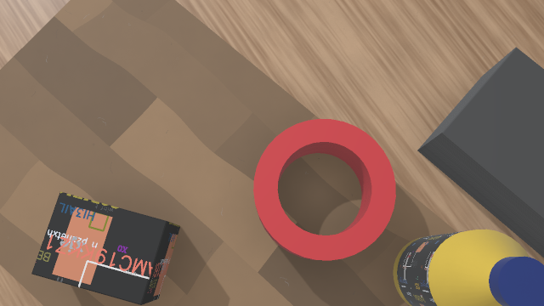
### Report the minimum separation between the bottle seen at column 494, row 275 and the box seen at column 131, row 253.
190 millimeters

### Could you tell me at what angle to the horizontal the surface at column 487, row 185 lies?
90 deg

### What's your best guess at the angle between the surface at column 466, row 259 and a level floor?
61 deg

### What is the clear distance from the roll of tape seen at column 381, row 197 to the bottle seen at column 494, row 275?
28 millimeters

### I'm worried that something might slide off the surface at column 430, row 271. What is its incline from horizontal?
90 deg

